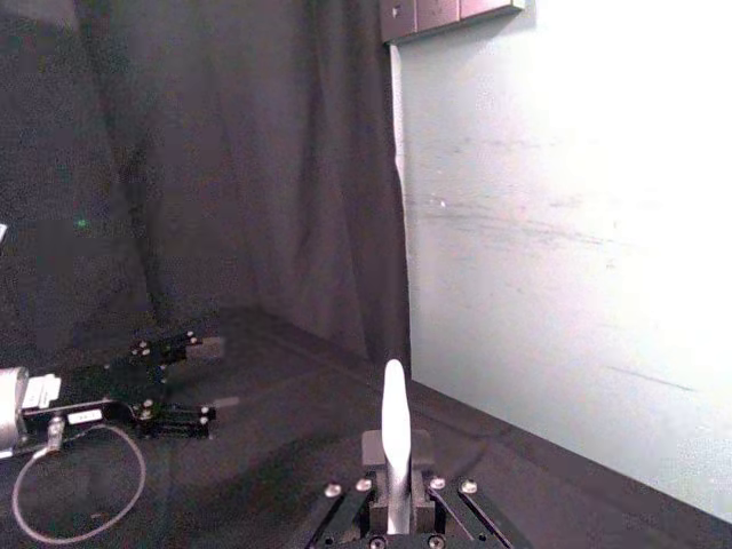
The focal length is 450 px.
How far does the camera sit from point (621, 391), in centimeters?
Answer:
It's 68.8 cm away.
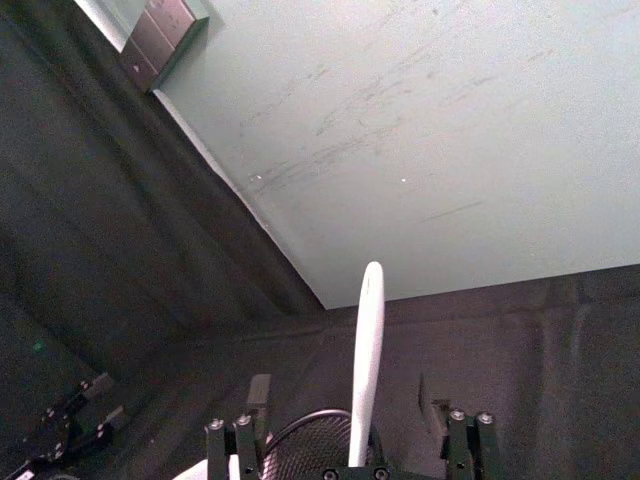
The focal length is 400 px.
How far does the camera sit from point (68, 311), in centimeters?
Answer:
It's 77.4 cm away.
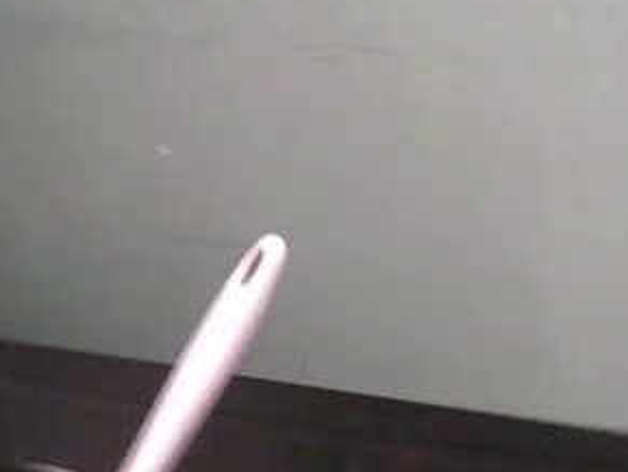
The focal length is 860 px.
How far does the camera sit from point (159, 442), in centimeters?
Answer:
It's 21.3 cm away.
